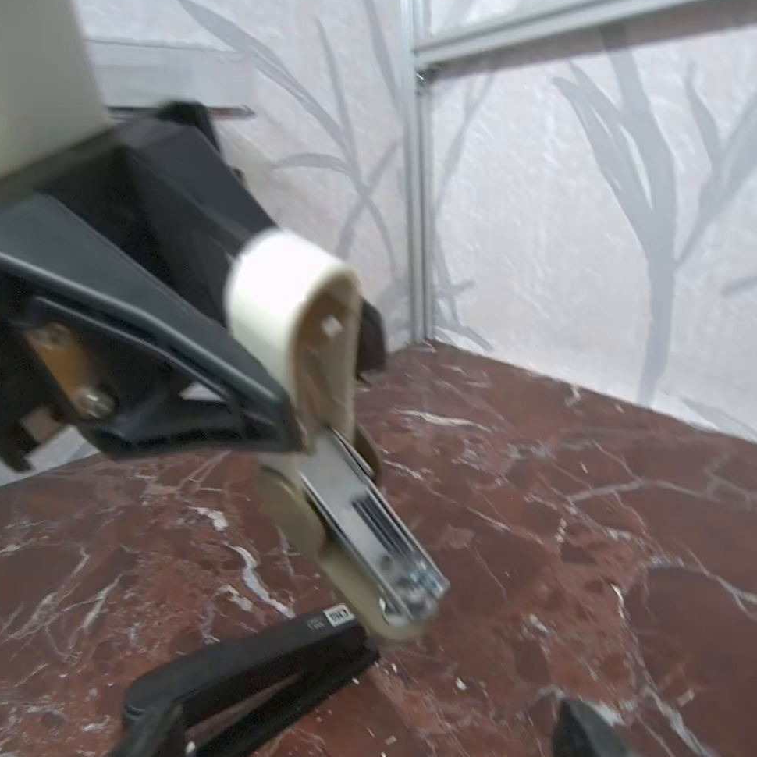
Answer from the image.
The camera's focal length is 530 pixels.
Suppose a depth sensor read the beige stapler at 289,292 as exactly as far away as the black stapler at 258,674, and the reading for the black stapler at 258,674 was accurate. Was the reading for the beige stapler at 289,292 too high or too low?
too high

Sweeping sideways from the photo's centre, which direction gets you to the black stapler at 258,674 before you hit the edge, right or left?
left

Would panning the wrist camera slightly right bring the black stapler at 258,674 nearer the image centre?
no

